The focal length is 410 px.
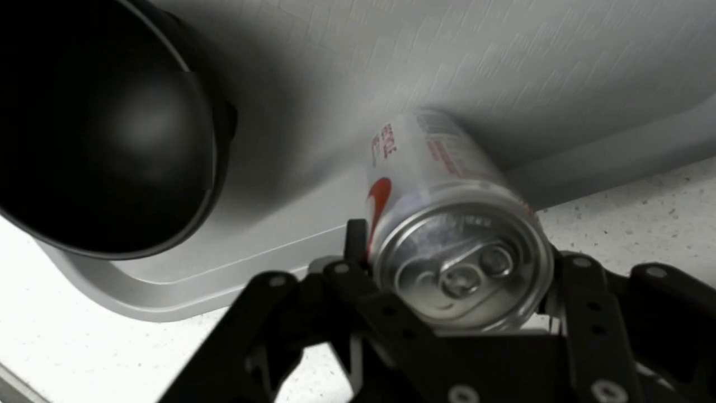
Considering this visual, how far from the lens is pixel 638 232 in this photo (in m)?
0.230

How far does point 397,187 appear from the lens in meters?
0.144

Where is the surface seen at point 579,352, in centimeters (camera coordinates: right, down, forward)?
(4.2, 3.0, 7.9)

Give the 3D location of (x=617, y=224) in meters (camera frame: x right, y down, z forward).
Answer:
(0.144, 0.016, 0.229)

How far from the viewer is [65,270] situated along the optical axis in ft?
0.835

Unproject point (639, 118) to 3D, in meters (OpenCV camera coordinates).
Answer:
(0.136, -0.038, 0.201)

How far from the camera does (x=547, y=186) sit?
205 millimetres

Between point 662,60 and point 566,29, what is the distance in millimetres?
47

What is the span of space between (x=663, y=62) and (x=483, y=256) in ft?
0.467

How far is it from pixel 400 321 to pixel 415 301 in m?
0.050

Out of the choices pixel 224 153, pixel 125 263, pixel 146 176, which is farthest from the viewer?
pixel 125 263

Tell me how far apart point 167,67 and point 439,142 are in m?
0.142

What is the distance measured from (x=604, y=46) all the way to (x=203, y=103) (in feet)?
0.584

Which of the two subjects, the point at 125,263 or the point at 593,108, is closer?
the point at 593,108

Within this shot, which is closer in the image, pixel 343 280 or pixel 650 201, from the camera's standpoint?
pixel 343 280

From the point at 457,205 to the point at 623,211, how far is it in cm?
15.3

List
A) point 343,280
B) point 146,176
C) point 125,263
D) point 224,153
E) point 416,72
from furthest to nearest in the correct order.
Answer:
point 125,263 → point 146,176 → point 416,72 → point 224,153 → point 343,280

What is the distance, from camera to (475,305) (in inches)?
5.39

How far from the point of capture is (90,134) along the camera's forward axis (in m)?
0.209

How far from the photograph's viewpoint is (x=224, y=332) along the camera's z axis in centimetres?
9.5

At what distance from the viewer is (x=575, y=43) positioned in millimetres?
189

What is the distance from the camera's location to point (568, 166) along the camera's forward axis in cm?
20.6

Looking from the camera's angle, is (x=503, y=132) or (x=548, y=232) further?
(x=548, y=232)
